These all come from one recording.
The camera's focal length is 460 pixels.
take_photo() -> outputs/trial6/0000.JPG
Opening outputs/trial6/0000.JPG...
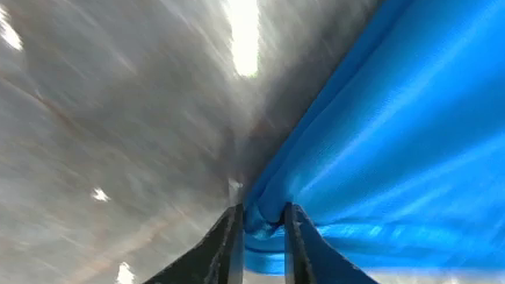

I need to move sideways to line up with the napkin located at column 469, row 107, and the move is 7 cm right.
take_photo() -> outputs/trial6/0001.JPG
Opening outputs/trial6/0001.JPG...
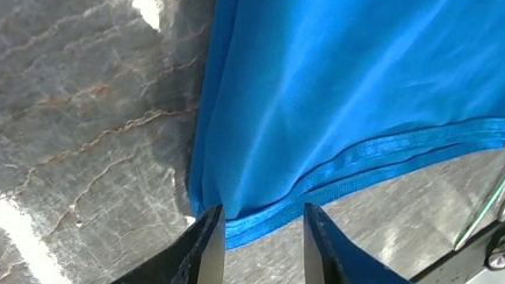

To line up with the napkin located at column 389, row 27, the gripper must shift right.
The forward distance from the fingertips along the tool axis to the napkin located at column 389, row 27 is 7 cm.
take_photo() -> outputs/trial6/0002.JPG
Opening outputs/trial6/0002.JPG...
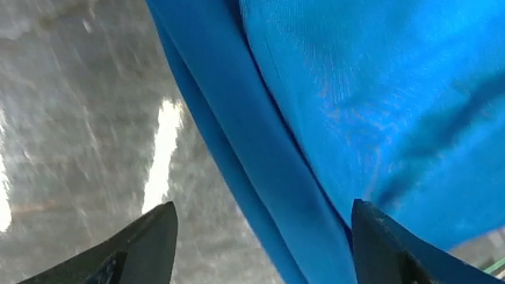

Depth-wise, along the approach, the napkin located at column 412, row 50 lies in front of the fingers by 5 cm.
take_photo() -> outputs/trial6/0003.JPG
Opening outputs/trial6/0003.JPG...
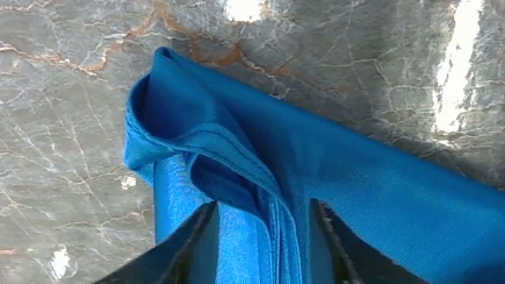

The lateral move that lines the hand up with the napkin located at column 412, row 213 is 5 cm right.
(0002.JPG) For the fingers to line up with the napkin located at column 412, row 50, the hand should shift 5 cm right.
